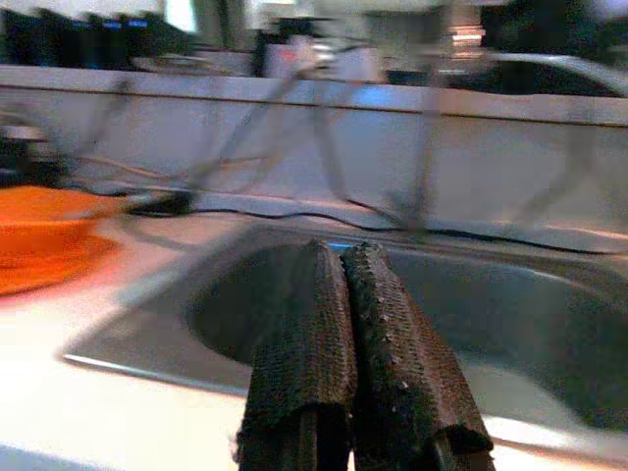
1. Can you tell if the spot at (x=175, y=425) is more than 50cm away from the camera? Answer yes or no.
No.
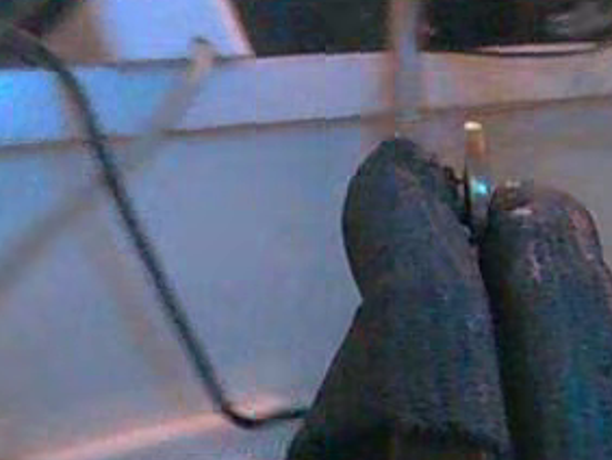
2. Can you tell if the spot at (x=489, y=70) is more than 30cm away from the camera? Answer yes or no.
Yes.
